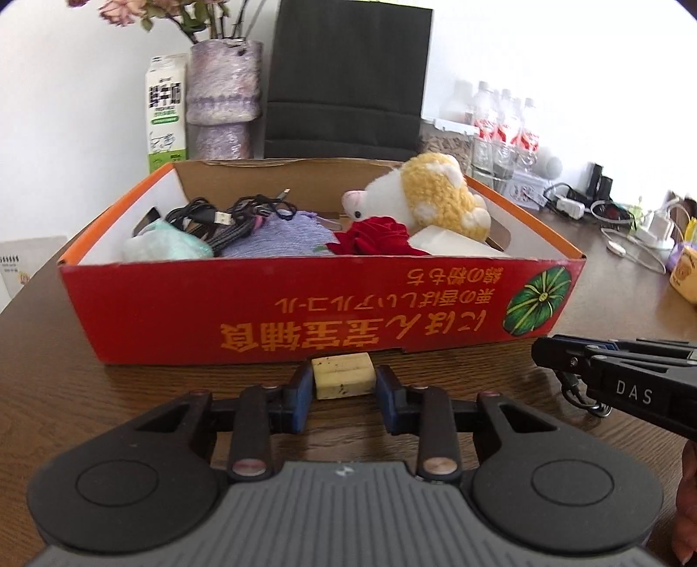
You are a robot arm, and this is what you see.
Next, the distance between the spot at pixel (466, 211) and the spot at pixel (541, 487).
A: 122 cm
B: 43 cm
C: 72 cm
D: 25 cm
D: 25 cm
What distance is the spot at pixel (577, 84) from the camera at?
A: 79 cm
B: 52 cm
B: 52 cm
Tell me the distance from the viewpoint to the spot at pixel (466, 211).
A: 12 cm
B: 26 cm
B: 26 cm
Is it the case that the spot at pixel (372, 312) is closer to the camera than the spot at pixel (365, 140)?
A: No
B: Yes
B: Yes
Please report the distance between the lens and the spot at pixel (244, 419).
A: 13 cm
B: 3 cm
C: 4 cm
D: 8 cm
D: 8 cm
